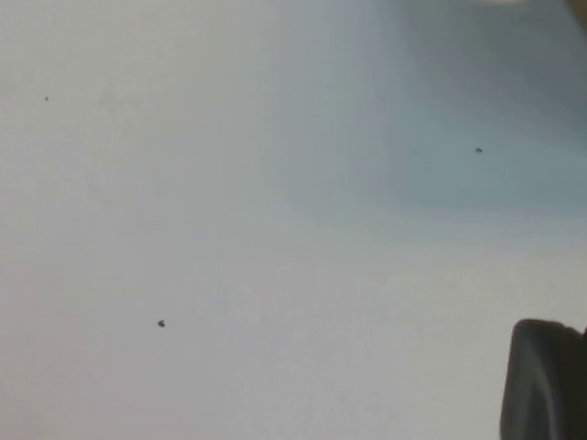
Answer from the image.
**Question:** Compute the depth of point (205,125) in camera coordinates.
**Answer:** 381 millimetres

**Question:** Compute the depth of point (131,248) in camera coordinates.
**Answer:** 316 millimetres

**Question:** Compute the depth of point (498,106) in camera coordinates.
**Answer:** 399 millimetres

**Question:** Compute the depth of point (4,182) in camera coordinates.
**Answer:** 344 millimetres

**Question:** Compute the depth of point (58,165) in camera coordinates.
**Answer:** 354 millimetres

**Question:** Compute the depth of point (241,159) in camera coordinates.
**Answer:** 361 millimetres

